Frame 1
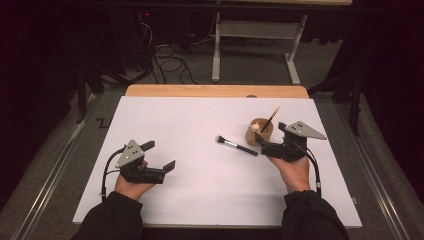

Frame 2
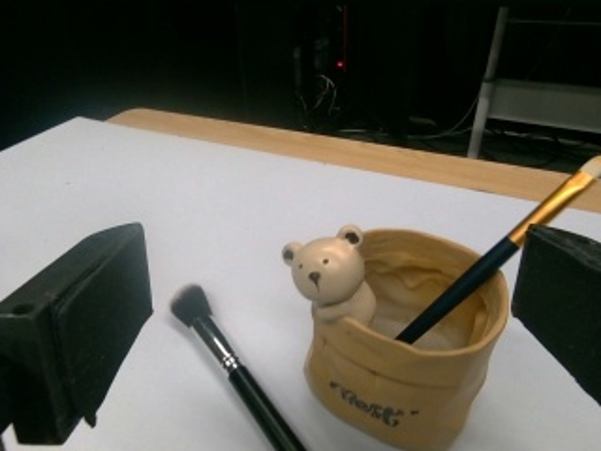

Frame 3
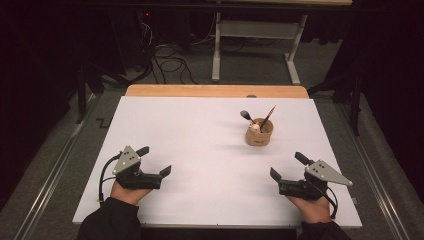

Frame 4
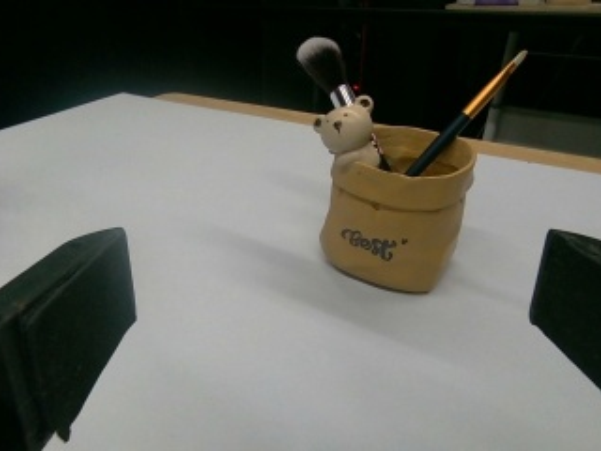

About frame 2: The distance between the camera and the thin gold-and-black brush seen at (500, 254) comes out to seventeen centimetres.
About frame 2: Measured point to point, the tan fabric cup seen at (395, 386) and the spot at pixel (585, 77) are one hundred fifty-six centimetres apart.
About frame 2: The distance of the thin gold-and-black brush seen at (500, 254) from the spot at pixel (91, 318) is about fifteen centimetres.
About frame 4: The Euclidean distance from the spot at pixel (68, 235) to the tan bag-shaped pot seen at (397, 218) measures twenty-five centimetres.
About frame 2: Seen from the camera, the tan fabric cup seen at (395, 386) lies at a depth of sixteen centimetres.
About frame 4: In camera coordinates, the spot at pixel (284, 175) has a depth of thirty-nine centimetres.
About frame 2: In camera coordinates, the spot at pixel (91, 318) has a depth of seven centimetres.
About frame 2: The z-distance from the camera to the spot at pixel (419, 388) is fifteen centimetres.
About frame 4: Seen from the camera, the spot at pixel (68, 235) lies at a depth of thirty-one centimetres.
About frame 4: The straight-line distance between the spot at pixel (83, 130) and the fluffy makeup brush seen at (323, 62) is forty centimetres.
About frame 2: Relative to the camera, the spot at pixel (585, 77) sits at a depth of one hundred thirty-three centimetres.
